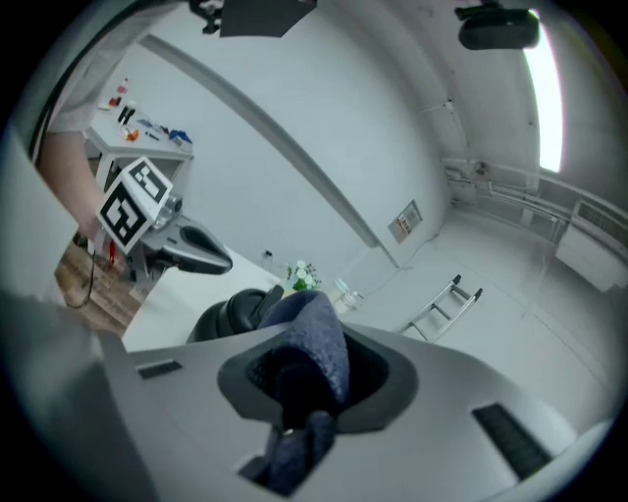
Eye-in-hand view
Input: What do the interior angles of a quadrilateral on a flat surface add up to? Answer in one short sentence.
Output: They add up to 360 degrees.
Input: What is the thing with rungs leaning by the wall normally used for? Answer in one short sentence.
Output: A ladder is used for climbing up to reach high places.
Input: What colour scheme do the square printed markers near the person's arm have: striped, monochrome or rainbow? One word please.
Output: Monochrome
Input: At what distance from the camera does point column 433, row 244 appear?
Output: Approx. 209 cm
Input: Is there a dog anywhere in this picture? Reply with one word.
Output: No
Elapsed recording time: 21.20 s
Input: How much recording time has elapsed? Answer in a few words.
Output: 21.20 seconds
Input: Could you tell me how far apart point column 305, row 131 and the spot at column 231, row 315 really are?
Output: Approx. 154 cm
